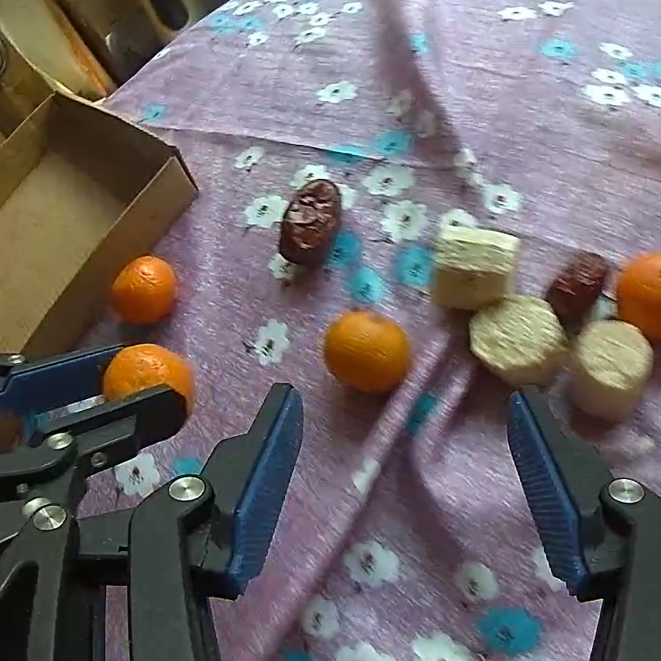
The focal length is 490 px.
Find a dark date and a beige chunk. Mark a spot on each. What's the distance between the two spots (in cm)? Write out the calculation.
Dark date: pixel (314, 213), depth ≈ 22.2 cm
Beige chunk: pixel (517, 335), depth ≈ 17.0 cm
Gap across the image ≈ 9.5 cm
Depth gap = 22.2 - 17.0 = 5.2 cm
Total distance = √(gap across the image² + depth gap²) = √(9.5² + 5.2²) = 10.8 cm
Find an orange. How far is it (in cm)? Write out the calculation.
Pixel: (367, 352)
Edge pixels: (326, 333), (408, 371)
Apparent span = √((408 - 326)² + (371 - 333)²) = 90 px
True span ≈ 3.3 cm
Distance = focal length × true span / apparent span = 490 × 3.3 / 90 = 18.0 cm
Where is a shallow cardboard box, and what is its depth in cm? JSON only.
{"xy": [81, 191], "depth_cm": 29.3}
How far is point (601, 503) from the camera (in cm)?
7.3
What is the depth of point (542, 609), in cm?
13.3
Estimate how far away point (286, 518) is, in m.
0.166
